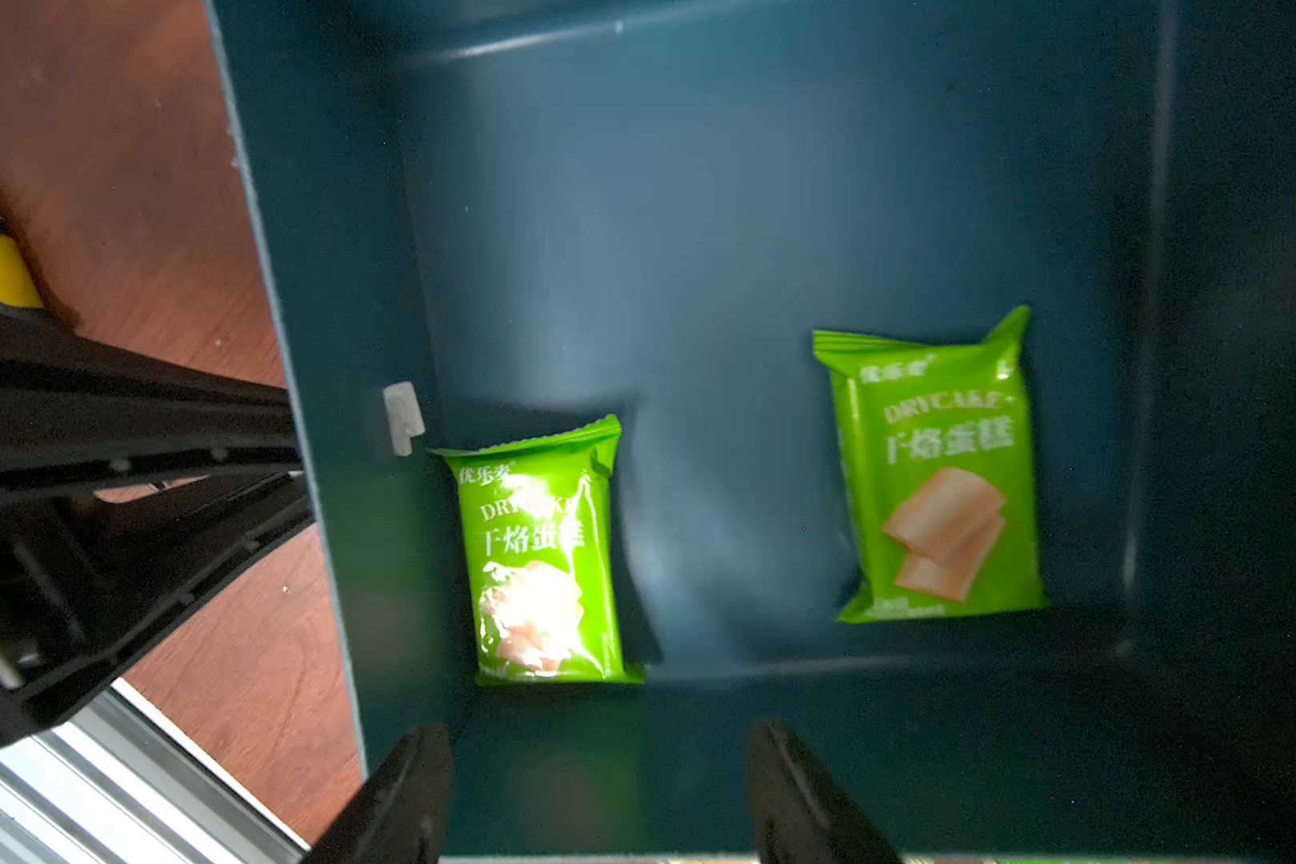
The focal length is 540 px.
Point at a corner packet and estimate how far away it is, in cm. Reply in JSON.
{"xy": [545, 551], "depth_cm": 18.1}
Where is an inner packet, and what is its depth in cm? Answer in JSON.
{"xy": [939, 471], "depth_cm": 16.7}
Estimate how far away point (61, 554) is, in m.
0.113
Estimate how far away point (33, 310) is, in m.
0.210
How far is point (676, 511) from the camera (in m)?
0.191
